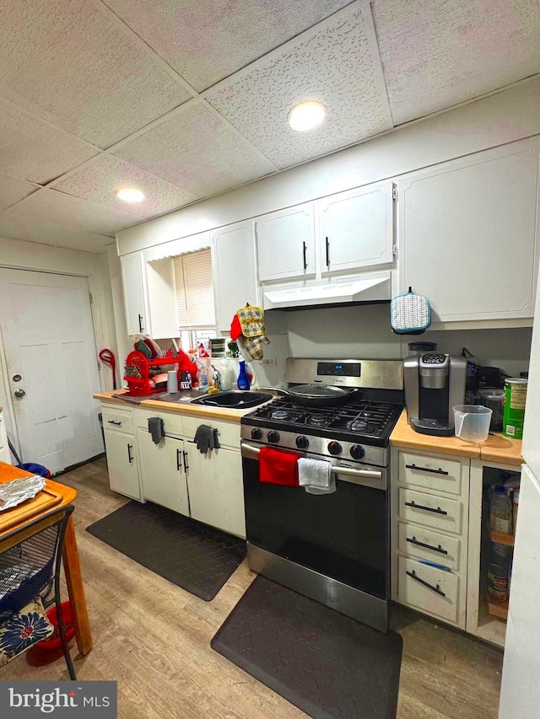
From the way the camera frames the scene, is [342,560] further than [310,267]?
No

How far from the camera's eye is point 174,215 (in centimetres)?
238

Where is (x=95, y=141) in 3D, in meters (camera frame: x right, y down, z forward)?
(-0.87, -1.09, 1.48)

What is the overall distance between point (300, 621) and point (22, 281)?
11.7 ft

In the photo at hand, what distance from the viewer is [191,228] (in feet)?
7.52

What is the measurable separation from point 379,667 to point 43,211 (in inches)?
135

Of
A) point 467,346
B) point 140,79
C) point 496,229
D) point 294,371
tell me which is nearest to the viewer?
point 140,79

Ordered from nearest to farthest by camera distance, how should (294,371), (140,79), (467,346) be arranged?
(140,79) < (467,346) < (294,371)

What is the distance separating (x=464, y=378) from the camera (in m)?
1.35

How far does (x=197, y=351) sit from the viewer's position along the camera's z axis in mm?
2727

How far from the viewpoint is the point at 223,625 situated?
143 cm

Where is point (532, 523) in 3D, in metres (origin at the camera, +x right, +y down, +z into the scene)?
(0.59, 0.37, 0.67)

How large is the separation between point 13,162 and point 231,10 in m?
1.47

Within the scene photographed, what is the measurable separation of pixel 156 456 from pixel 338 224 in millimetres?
2025

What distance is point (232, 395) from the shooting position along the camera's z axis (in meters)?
2.30

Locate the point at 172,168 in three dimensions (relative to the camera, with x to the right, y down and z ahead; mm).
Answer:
(-579, -1139, 1756)

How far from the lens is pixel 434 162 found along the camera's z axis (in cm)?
145

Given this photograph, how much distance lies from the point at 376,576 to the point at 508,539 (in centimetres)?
58

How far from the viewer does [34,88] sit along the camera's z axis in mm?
1139

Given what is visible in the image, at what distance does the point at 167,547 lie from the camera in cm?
197

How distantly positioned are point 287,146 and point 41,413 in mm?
3263

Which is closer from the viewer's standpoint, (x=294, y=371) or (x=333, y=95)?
(x=333, y=95)

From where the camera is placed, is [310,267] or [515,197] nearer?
[515,197]
